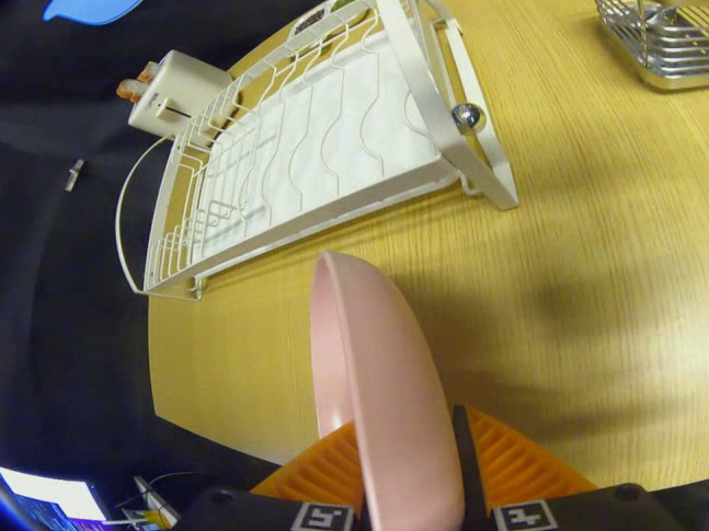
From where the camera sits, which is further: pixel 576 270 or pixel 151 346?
pixel 151 346

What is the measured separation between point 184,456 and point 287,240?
1.009 m

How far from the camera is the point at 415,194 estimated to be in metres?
0.244

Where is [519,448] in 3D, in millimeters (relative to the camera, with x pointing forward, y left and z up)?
(90, -49, -67)

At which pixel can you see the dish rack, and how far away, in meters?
(310, 148), 0.334 meters

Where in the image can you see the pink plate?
(380,411)

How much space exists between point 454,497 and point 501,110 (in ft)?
0.847

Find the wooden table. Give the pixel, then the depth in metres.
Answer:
[683, 278], 0.123 metres

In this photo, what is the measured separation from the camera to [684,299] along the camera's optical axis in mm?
121

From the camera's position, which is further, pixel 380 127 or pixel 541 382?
pixel 380 127

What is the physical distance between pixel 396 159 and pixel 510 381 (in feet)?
0.648

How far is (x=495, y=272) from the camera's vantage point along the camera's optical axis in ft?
0.653

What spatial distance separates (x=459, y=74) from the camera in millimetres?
243

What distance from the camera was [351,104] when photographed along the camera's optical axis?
0.313 meters

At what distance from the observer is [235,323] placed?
0.375m

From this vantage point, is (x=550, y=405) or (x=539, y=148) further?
(x=539, y=148)

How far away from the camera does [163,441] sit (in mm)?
848

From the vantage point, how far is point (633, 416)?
124mm

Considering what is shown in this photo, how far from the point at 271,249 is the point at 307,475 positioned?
0.918 feet

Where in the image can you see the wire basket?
(671, 23)

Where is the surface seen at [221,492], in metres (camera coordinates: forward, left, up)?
(0.069, 0.038, -0.064)
